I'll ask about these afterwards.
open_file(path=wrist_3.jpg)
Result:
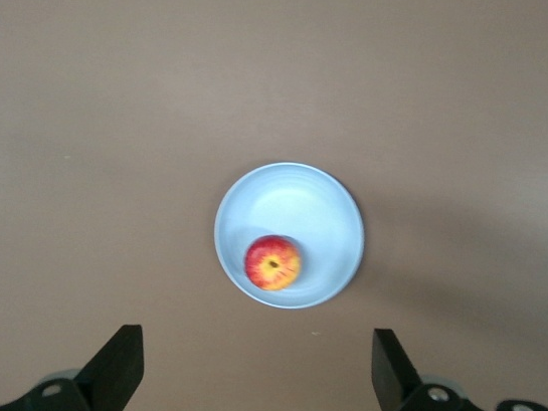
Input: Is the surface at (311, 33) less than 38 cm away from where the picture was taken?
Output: no
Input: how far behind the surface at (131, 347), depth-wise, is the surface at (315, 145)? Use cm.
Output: roughly 39 cm
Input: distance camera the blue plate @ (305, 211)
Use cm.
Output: roughly 54 cm
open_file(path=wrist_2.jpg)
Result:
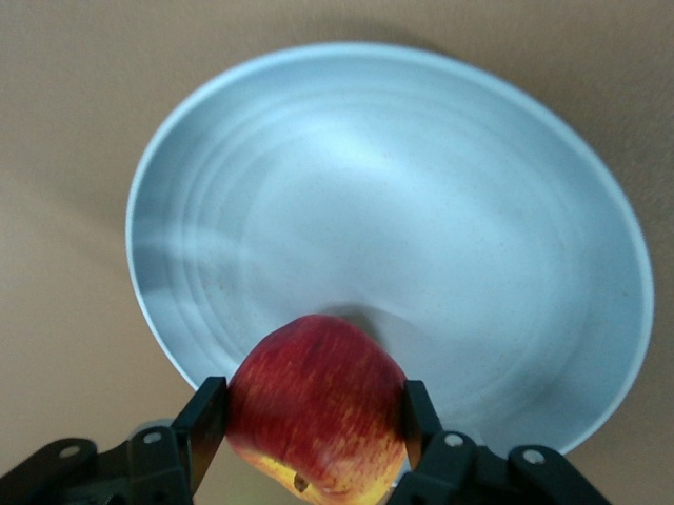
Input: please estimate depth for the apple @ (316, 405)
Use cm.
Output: roughly 13 cm
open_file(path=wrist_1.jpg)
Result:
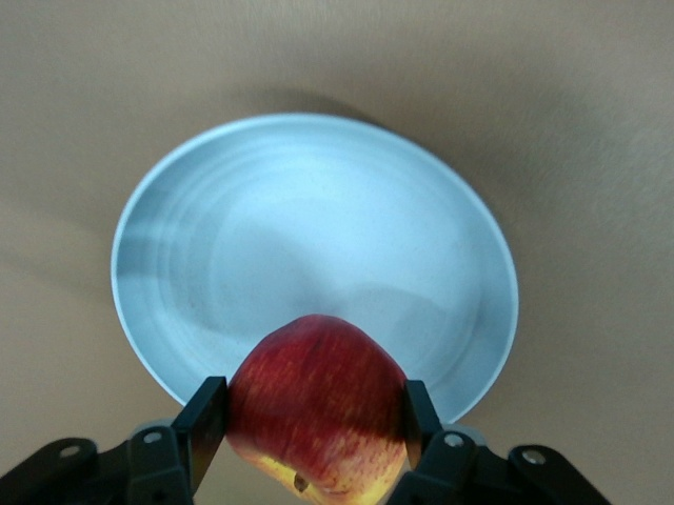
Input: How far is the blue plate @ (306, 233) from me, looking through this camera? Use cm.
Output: roughly 21 cm
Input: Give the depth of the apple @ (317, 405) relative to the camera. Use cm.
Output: roughly 13 cm
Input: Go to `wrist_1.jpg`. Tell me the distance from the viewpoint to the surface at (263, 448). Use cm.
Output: roughly 13 cm
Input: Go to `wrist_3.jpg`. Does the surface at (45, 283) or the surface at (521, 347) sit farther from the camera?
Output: the surface at (45, 283)
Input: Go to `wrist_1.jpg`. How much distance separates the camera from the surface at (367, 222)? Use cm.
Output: roughly 20 cm
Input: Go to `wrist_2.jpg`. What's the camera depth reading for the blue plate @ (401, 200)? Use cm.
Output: roughly 16 cm
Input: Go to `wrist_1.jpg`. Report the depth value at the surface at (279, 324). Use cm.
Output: roughly 23 cm
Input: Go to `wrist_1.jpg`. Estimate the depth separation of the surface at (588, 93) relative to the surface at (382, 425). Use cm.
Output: roughly 4 cm
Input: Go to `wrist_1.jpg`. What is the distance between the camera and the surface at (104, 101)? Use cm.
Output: roughly 19 cm
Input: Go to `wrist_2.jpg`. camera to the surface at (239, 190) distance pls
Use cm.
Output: roughly 17 cm
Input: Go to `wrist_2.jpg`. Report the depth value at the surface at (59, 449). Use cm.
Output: roughly 10 cm
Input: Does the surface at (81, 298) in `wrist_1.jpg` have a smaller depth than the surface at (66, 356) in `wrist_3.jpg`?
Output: yes
